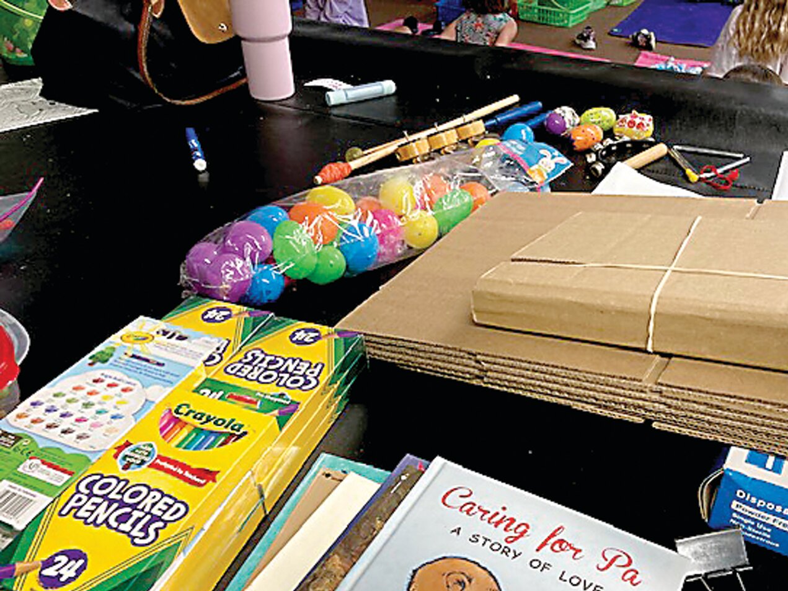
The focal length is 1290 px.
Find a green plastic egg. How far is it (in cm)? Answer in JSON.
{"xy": [294, 249], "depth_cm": 113.2}
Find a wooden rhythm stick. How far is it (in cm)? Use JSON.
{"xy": [394, 145], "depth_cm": 136.0}
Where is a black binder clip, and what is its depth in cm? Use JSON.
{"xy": [725, 573], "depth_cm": 88.8}
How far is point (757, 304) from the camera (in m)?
0.918
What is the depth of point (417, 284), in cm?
108.7
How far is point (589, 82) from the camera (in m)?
1.478
